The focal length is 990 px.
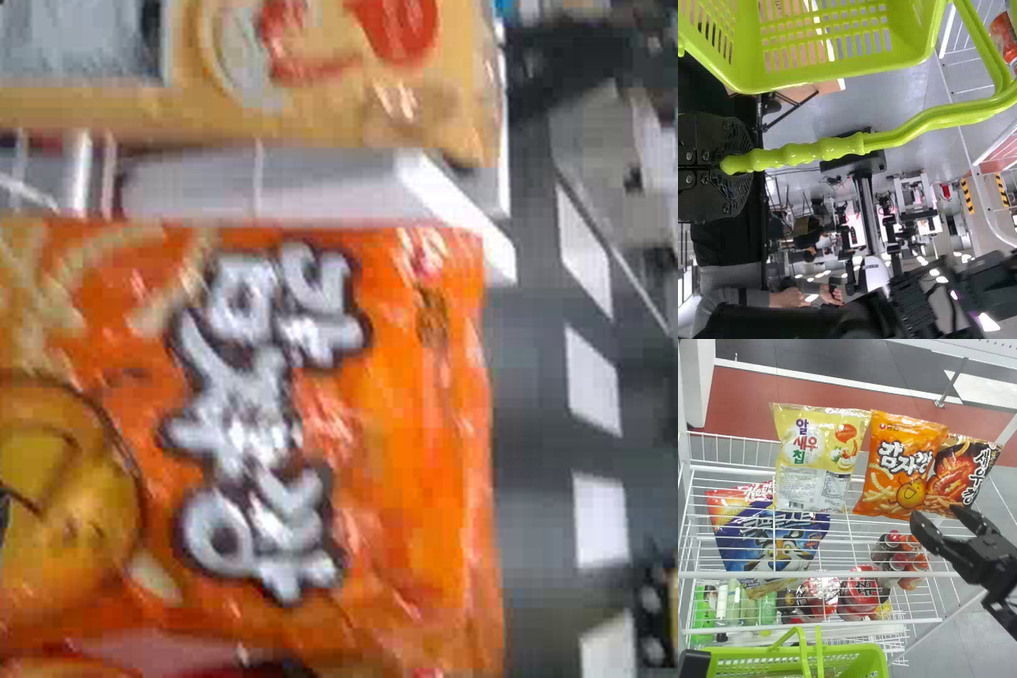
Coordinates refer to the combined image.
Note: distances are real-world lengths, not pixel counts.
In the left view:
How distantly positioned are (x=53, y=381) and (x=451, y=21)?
0.616 ft

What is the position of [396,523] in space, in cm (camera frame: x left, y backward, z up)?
(-1.9, -32.5, -5.9)

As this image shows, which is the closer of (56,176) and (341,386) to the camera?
(341,386)

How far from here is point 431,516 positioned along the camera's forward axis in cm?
32.7

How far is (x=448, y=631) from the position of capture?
32.5 cm

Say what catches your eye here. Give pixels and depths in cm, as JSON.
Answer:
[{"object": "orange bag", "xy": [186, 426], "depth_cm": 32.1}]

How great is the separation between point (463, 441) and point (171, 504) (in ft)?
0.332

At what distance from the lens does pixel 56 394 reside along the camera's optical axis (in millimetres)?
319

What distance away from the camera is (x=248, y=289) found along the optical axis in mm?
341

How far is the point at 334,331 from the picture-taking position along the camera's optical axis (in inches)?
13.45

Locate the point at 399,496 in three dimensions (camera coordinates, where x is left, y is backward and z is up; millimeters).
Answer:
(-20, -326, -51)

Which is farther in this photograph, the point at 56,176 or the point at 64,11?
the point at 56,176

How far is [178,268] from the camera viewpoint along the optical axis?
0.340 m

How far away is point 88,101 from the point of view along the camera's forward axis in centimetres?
35.6

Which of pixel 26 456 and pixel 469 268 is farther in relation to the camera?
pixel 469 268

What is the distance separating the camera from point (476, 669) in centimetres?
32.7

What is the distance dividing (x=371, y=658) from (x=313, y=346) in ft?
0.343

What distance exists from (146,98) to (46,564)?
0.530 ft
